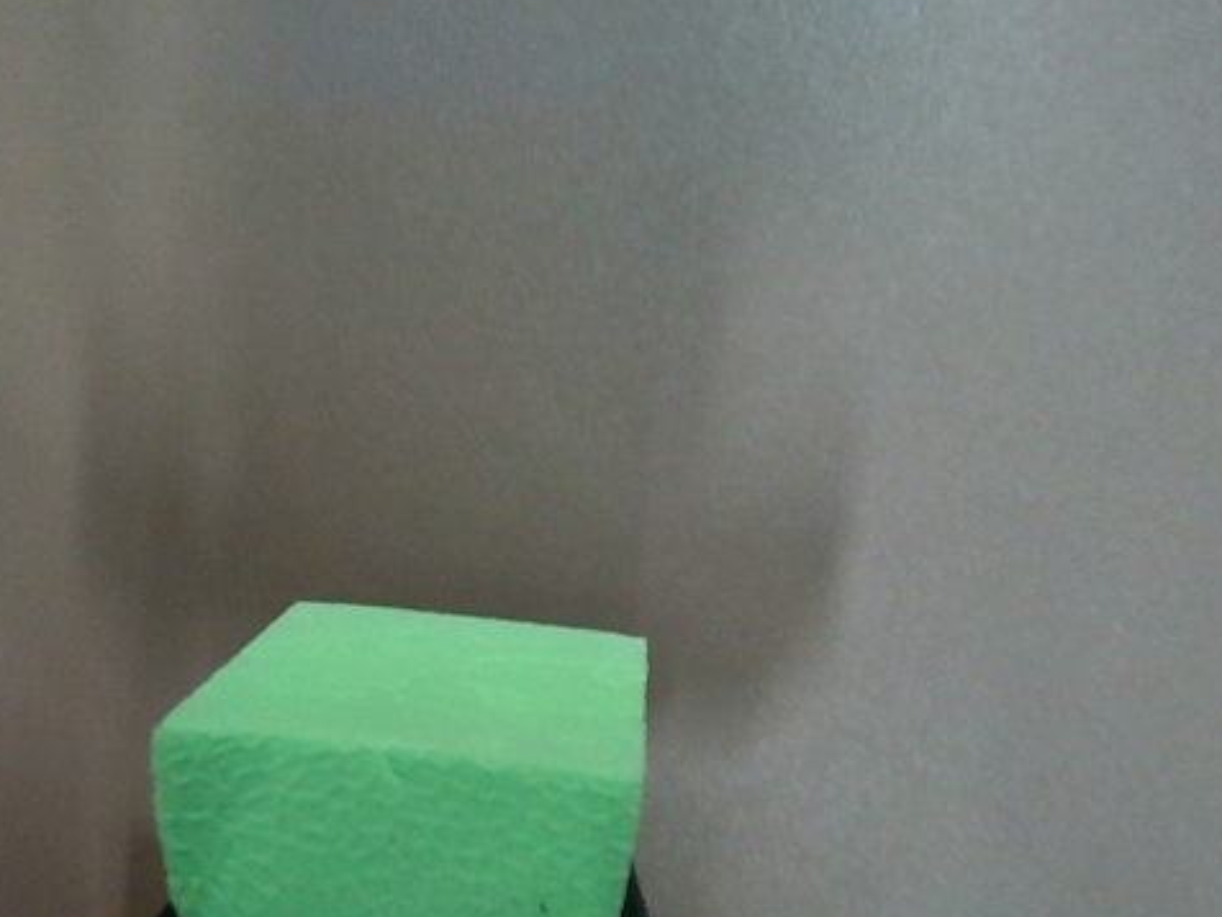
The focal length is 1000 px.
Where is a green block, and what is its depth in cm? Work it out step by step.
Position in the image: (399, 792)
Endpoints: (170, 877), (625, 877)
Apparent size = 625 - 170 = 455 px
Actual size ≈ 5.4 cm
Depth = focal length * actual size / apparent size = 1000 * 5.4 / 455 = 11.9 cm
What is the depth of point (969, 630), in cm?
17.7
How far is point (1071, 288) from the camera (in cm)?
16.8
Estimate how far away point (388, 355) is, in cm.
18.9
